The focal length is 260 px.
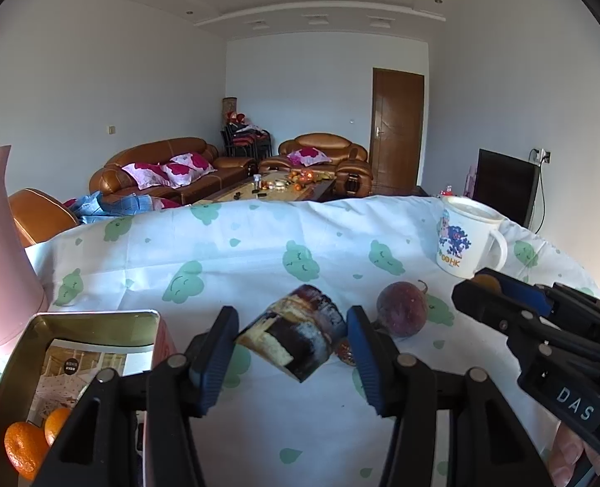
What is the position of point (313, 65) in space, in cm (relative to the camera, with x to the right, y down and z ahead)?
(25.7, -297.9, 347.7)

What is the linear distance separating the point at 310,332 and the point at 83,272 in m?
0.322

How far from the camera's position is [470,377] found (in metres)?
0.061

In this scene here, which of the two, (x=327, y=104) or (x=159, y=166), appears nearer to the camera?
(x=159, y=166)

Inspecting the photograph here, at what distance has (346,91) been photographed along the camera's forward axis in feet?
11.742

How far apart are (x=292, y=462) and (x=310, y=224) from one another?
0.287 meters

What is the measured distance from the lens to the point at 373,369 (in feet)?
0.250

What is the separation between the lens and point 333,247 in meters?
0.344

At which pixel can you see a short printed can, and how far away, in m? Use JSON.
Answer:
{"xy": [293, 337], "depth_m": 0.099}

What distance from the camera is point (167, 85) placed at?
100.86 inches

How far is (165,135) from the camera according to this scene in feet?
9.152

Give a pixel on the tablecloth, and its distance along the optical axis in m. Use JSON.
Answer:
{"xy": [258, 263], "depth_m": 0.313}

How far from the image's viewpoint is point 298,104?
149.59 inches

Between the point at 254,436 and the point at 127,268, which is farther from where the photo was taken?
the point at 127,268

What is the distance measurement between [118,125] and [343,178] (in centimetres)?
280.3

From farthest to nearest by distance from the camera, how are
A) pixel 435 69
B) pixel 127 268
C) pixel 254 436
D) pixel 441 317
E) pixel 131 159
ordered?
pixel 435 69, pixel 131 159, pixel 127 268, pixel 441 317, pixel 254 436

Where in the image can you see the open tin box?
(71, 362)

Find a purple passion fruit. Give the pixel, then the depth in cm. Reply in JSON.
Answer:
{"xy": [402, 309], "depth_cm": 19.5}

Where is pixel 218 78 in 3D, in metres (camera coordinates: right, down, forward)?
(-1.411, -2.925, 3.597)

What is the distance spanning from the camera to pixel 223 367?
88 millimetres

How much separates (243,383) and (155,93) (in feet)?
11.516
